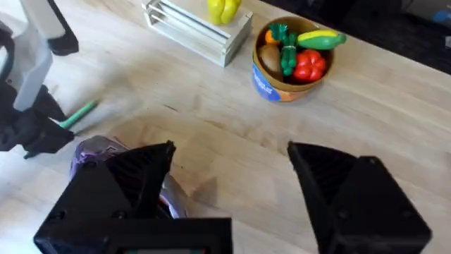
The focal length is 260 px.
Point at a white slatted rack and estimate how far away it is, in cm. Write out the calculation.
Location: (197, 29)
Endpoints: (144, 15), (243, 40)
Apparent size = √((243 - 144)² + (40 - 15)²) = 102 px
Real size ≈ 20.1 cm
Distance from the camera = focal length × real size / apparent size = 260 × 20.1 / 102 = 51.2 cm
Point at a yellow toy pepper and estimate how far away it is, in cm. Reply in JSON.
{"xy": [224, 10], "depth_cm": 45.0}
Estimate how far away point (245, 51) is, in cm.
53.7
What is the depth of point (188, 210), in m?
0.433
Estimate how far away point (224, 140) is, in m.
0.474
